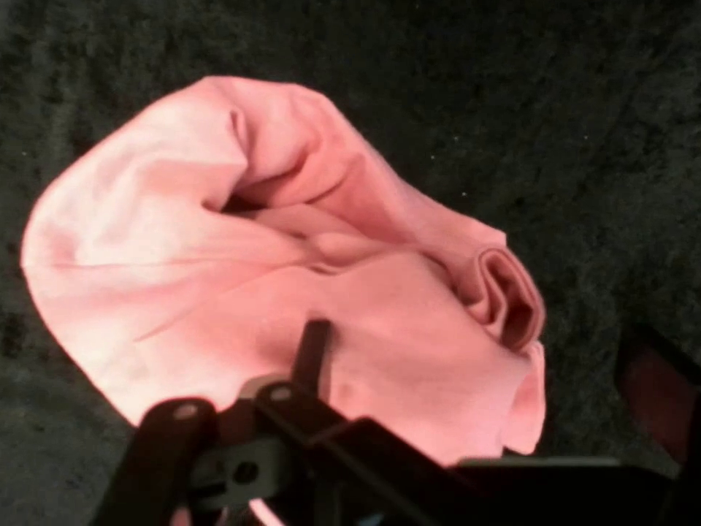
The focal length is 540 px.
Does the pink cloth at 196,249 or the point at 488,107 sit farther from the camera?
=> The point at 488,107.
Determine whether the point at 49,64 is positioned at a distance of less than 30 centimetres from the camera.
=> Yes.
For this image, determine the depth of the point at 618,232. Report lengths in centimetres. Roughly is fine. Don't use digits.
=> Twenty-one centimetres.
